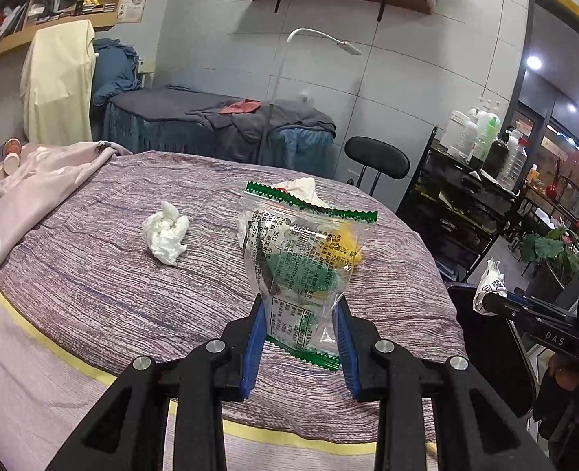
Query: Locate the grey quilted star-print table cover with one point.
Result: can't see any grey quilted star-print table cover
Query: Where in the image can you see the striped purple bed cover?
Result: (118,289)
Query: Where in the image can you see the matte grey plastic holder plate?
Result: not in this picture
